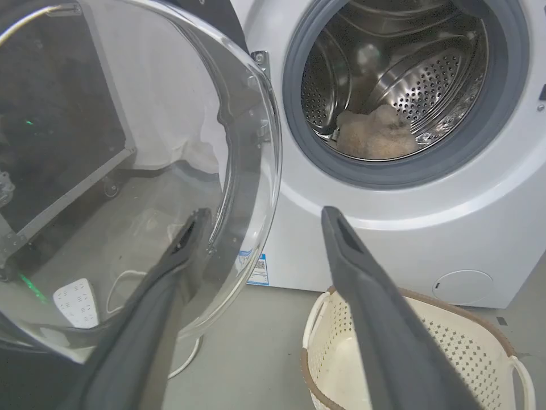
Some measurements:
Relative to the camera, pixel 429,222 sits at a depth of 508 mm.
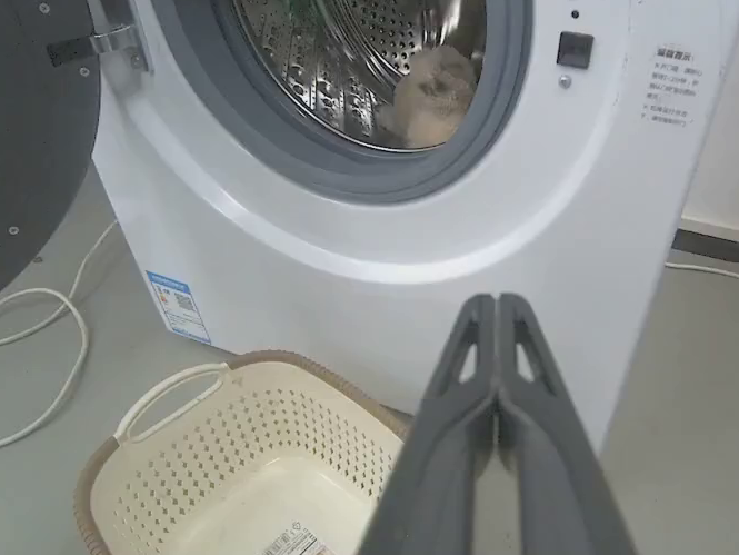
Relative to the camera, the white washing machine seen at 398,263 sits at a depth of 548 mm.
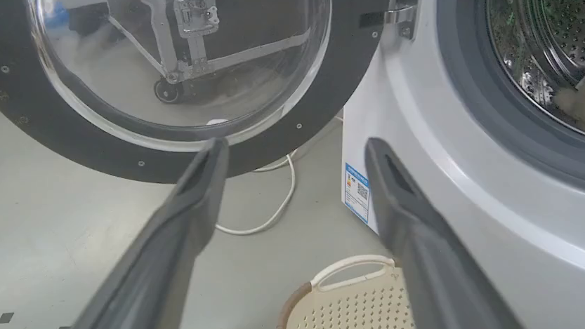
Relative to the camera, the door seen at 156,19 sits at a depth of 317 mm.
